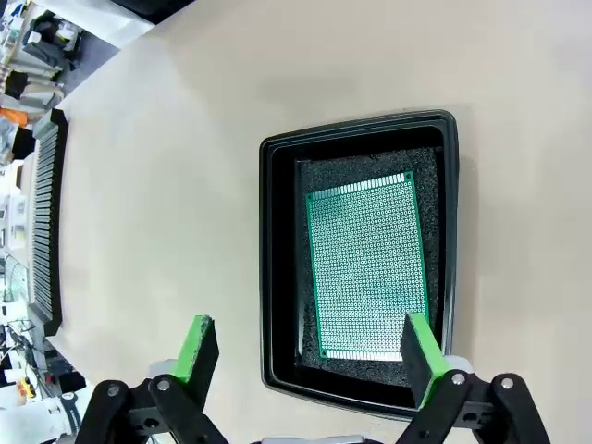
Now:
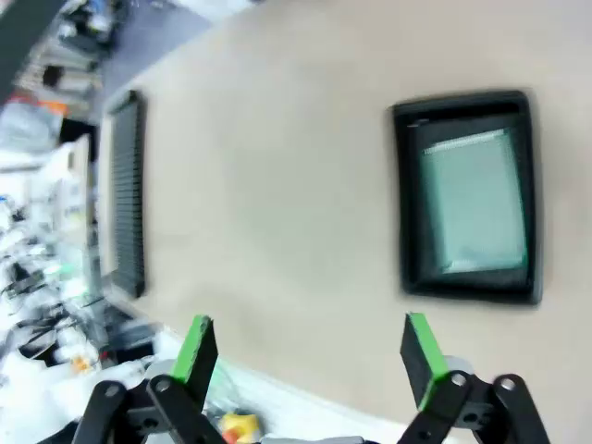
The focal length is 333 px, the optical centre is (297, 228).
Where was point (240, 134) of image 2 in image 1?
[134, 167]
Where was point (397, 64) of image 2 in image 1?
[290, 83]
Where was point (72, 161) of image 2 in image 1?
[20, 176]
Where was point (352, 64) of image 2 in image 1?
[243, 85]
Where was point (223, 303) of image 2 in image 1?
[120, 351]
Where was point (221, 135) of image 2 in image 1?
[119, 166]
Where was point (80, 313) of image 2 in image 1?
[20, 337]
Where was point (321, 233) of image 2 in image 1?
[201, 289]
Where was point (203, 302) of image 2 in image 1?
[105, 345]
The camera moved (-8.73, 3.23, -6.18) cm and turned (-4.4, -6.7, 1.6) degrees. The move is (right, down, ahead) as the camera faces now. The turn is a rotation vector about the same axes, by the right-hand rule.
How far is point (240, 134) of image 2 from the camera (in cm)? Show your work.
In image 1: (134, 167)
Lens distortion: too large to triangulate
Depth by eye ≈ 47.8 cm
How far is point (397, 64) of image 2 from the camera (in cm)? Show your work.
In image 1: (290, 83)
Lens distortion: too large to triangulate
Depth by eye ≈ 32.1 cm
